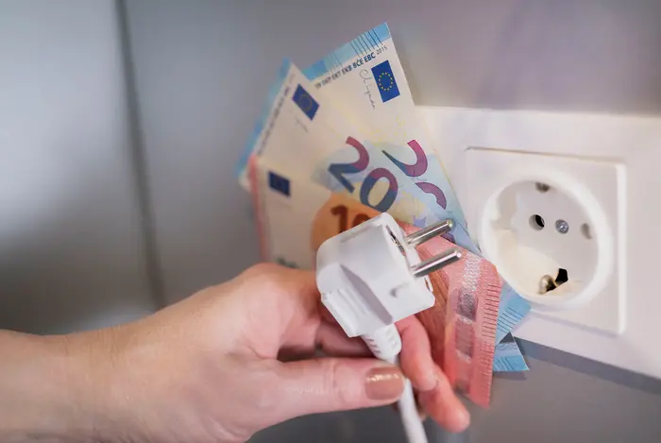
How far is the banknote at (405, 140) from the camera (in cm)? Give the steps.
Edge pixels: (341, 46), (529, 311)
Real size ≈ 12.6 cm
Apparent size = sqrt((529 - 341)^2 + (311 - 46)^2) = 325 px
Focal length ≈ 640 px
Distance from the camera = focal length * real size / apparent size = 640 * 12.6 / 325 = 24.8 cm
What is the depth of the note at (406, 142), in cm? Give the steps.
Edge pixels: (342, 46), (528, 311)
Real size ≈ 12.6 cm
Apparent size = sqrt((528 - 342)^2 + (311 - 46)^2) = 324 px
Distance from the camera = focal length * real size / apparent size = 640 * 12.6 / 324 = 24.9 cm
